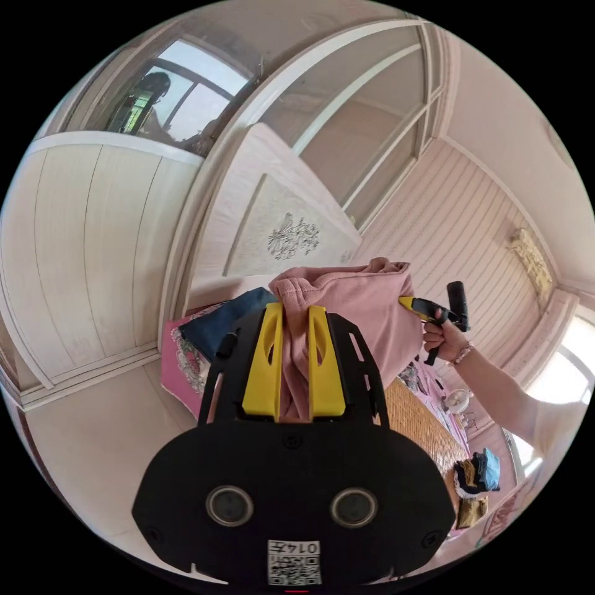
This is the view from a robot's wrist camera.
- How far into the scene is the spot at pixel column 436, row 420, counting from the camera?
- 0.893 m
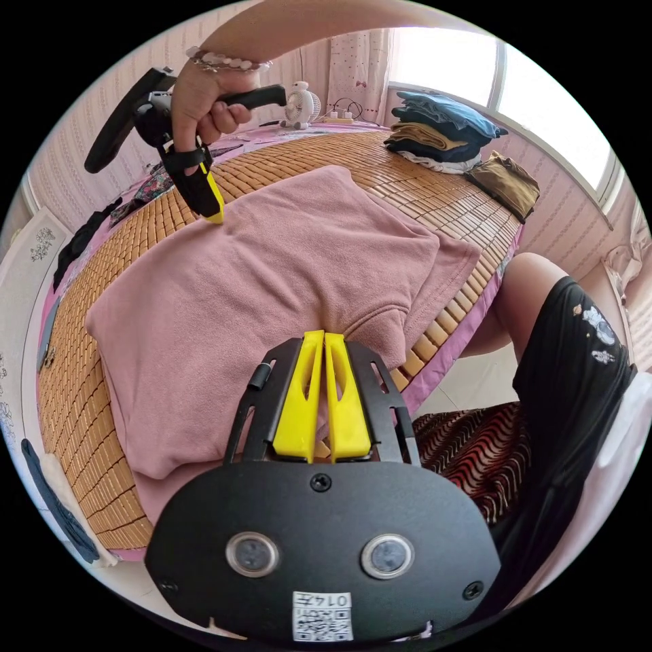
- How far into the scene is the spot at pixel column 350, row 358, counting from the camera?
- 0.101 m
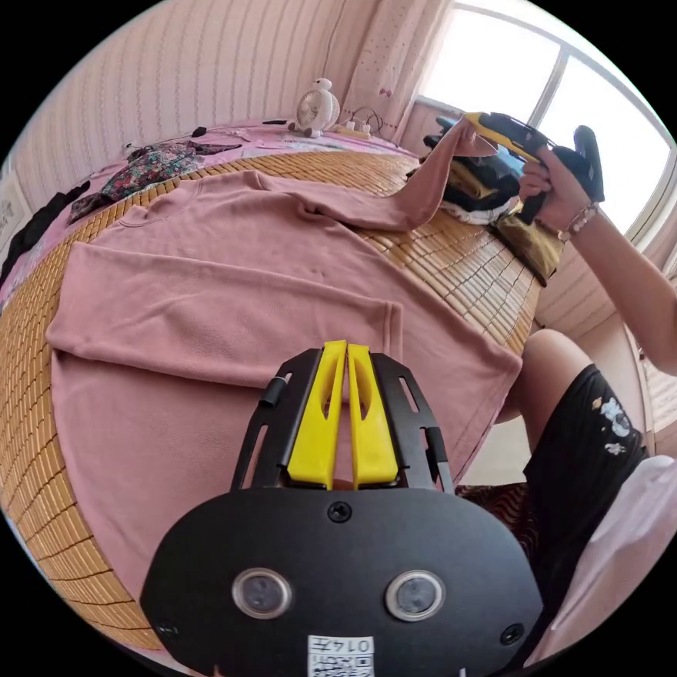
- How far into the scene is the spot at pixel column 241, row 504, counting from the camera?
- 0.045 m
